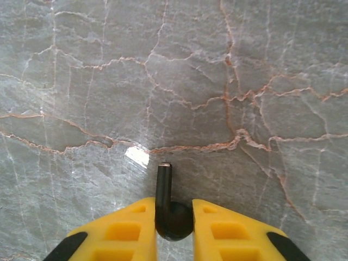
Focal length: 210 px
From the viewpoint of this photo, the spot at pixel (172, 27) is 0.08 meters away.
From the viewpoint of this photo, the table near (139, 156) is 0.09 meters away.
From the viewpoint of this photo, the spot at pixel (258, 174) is 0.08 meters away.
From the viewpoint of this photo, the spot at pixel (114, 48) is 0.08 meters away.
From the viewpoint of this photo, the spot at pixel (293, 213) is 0.08 meters away.
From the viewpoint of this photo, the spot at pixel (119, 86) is 0.09 meters away.
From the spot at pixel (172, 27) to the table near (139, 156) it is 0.05 meters.
